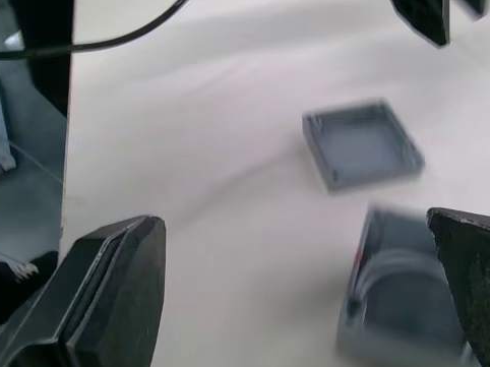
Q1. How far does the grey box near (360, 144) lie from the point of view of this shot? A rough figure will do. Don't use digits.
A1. Twelve inches

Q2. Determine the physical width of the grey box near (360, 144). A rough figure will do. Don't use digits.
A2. Three inches

